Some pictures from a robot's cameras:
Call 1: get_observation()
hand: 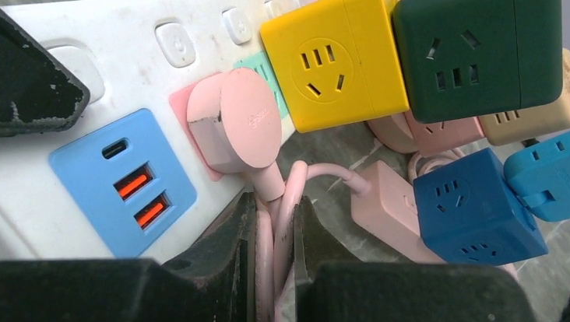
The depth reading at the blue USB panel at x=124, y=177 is 9.6 cm.
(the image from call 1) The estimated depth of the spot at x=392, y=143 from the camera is 32.4 cm.
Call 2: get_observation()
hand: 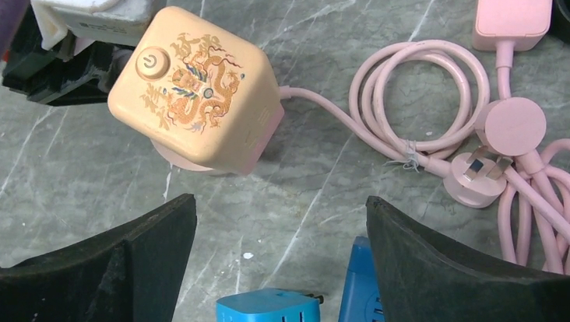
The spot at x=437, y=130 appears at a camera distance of 25.3 cm.
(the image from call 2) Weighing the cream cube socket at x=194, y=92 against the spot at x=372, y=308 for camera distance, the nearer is the cream cube socket at x=194, y=92.
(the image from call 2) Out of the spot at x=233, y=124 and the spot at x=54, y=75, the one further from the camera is the spot at x=54, y=75.
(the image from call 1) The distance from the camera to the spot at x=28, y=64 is 7.0 cm.
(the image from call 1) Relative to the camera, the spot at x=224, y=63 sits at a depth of 13.6 cm.
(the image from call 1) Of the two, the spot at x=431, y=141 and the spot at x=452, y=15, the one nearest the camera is the spot at x=452, y=15.
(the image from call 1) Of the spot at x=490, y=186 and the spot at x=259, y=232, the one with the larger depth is the spot at x=490, y=186.
